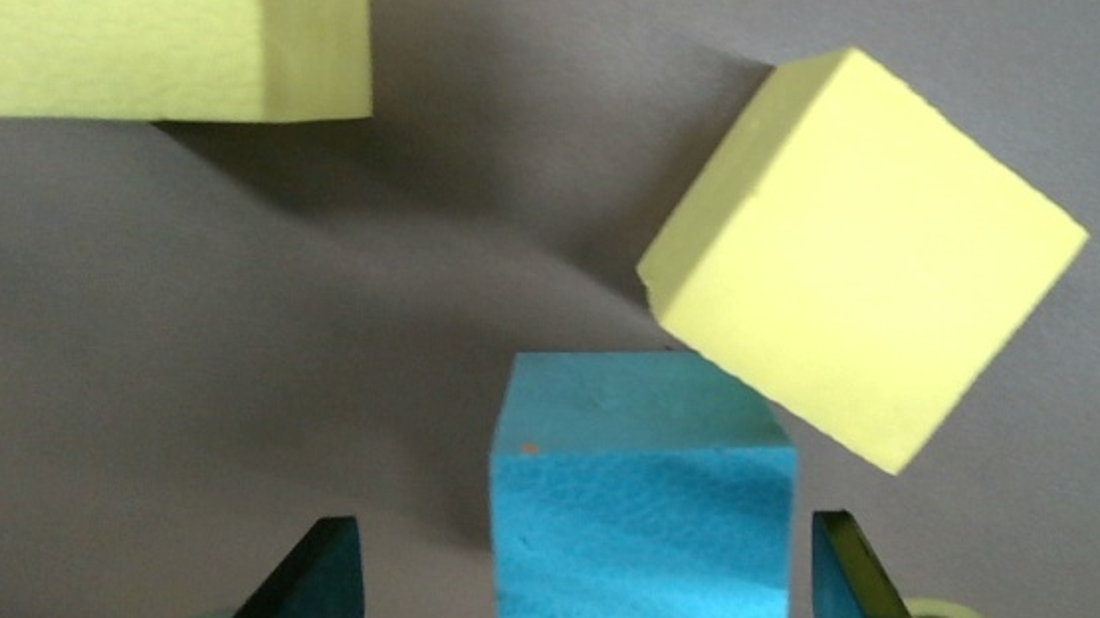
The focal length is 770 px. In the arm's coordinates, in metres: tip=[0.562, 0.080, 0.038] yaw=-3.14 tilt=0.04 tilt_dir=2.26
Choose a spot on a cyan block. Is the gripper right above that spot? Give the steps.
Cyan block: at (639, 541)
Going straight down, the gripper lands at: (588, 523)
Gap right in the image: about 0.010 m
Gap up in the image: about 0.006 m (measured parallel to the ground, though from here the point appears below the landing spot)
Image right, in the arm's axes = (cos(yaw), sin(yaw)) = (cos(-3.14), sin(-3.14)) = (-1.000, -0.002)
Image up, in the arm's axes = (-sin(yaw), cos(yaw)) = (0.002, -1.000)
Move = gap right * image right + gap up * image up = 0.010 * (-1.000, -0.002) + 0.006 * (0.002, -1.000) = (-0.010, -0.006) m
New position = tip + move = (0.562, 0.080) + (-0.010, -0.006) = (0.552, 0.074) m
Distance to move = sqrt((-0.010)^2 + (-0.006)^2) = 0.012 m
Lined up (within 0.02 m)? 0.012 < 0.02, so yes
